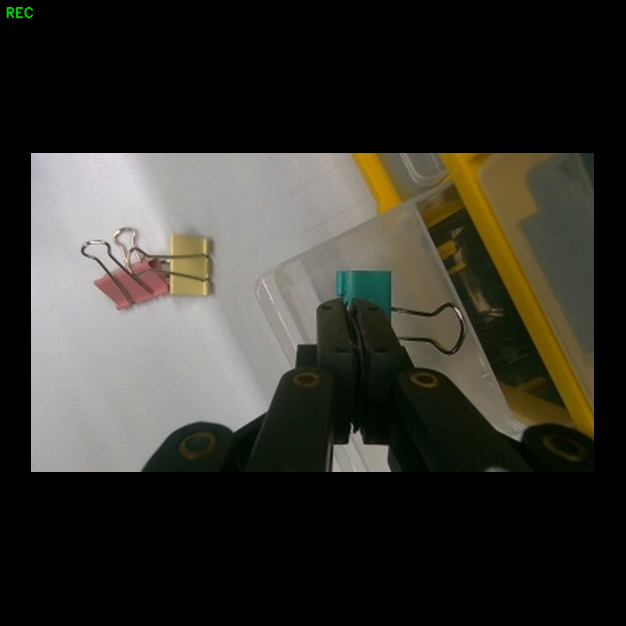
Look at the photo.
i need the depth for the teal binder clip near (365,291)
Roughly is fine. Close to 130 millimetres.
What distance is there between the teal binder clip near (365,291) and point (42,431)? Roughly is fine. ~277 millimetres
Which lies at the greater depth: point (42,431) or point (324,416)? Farther: point (42,431)
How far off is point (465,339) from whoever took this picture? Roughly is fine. Close to 151 millimetres.
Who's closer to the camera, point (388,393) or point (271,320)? Point (388,393) is closer.
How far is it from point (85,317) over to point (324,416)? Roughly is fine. It's about 257 millimetres.
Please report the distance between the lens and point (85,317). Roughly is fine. Approximately 251 millimetres.
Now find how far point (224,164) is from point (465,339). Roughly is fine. About 205 millimetres.
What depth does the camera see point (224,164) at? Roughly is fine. Looks like 246 millimetres.
